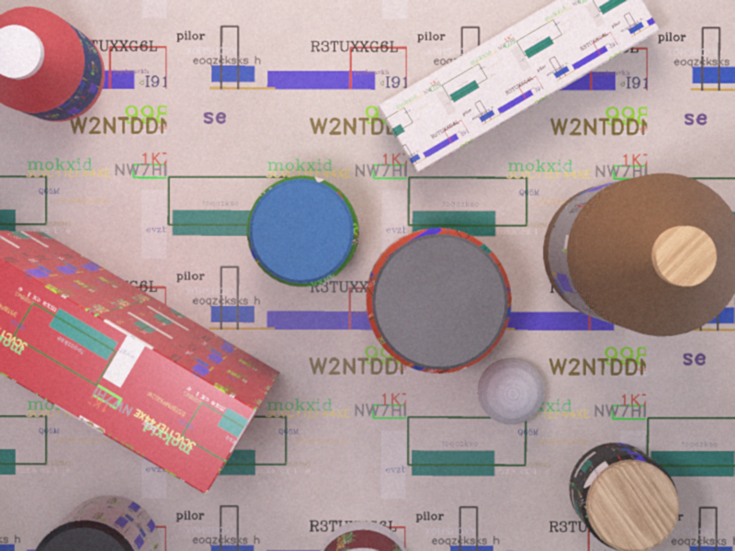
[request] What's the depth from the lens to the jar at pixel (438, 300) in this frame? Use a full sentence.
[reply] The camera sees the jar at pixel (438, 300) at a depth of 1.19 metres.
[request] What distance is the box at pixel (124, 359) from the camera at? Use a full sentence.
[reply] The box at pixel (124, 359) is at a depth of 1.02 metres.
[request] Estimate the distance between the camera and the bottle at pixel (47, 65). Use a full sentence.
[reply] Measured from the camera, the bottle at pixel (47, 65) is 1.17 metres away.
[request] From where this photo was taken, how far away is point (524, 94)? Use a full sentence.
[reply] Point (524, 94) has a depth from the camera of 1.26 metres.
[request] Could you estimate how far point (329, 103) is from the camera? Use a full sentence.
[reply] The distance between the lens and point (329, 103) is 1.30 metres.
